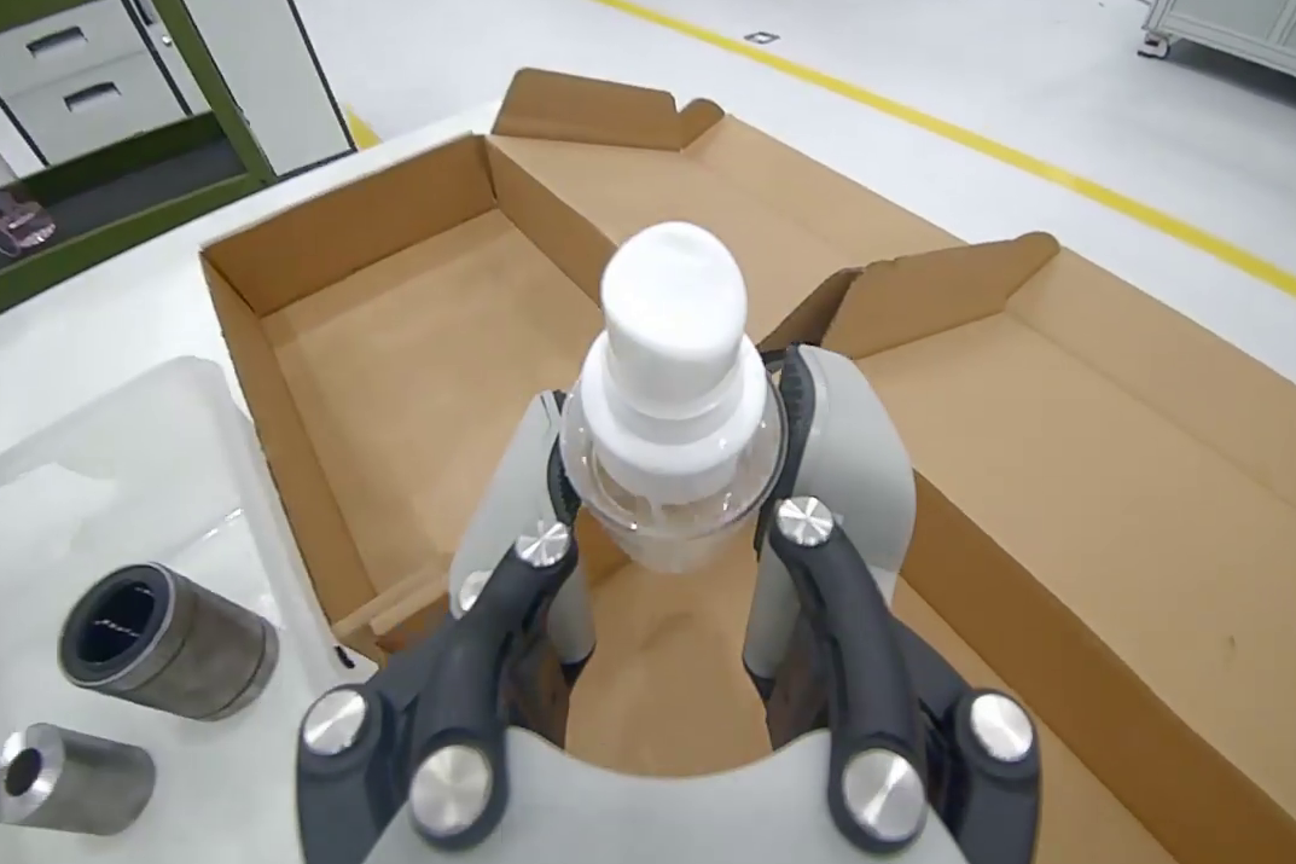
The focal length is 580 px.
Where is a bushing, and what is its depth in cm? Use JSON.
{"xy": [167, 638], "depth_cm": 21.7}
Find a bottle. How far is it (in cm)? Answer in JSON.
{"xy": [674, 359], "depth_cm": 7.3}
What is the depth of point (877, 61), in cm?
219.5
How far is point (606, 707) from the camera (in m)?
0.254
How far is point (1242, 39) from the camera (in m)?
2.007
